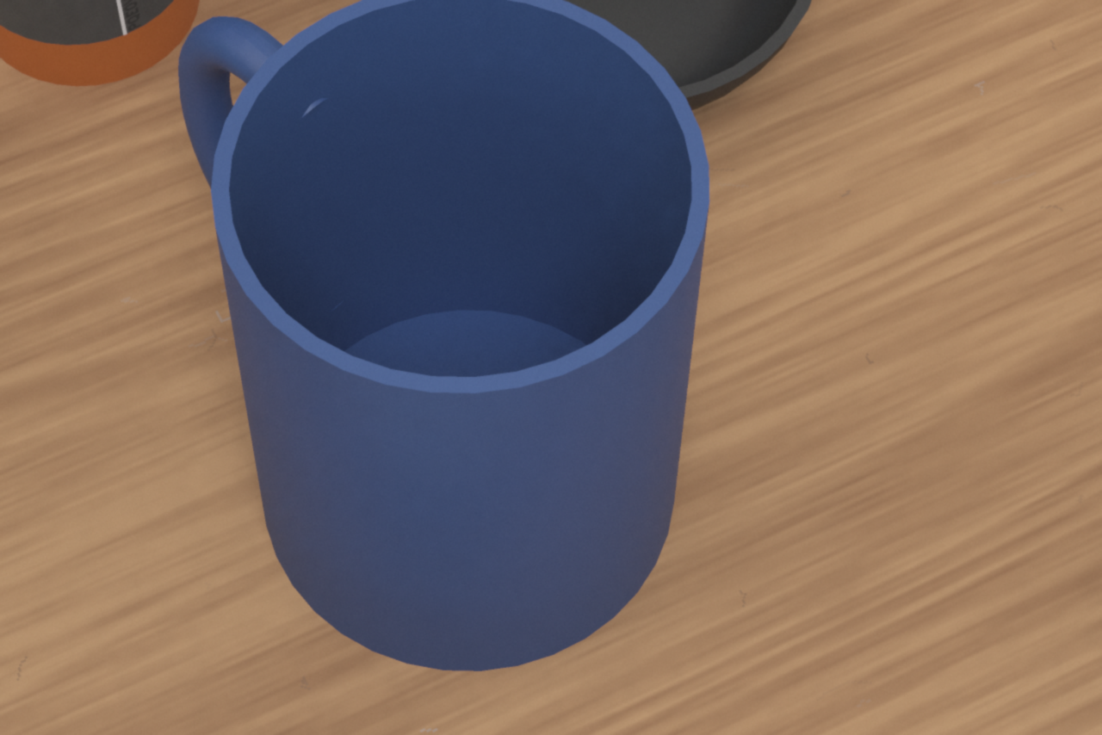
Q: Give the depth of the mug @ x=456, y=262 relative to the camera.
A: 53.7 cm
Q: I'm wondering how far the mug @ x=456, y=262 is from the surface at x=527, y=264.
A: 1.5 cm
Q: Farther one, the surface at x=540, y=7 or the surface at x=942, y=437?
A: the surface at x=942, y=437
Q: Distance from camera to the surface at x=640, y=156: does it exceed 89 cm? (yes/no)
A: no
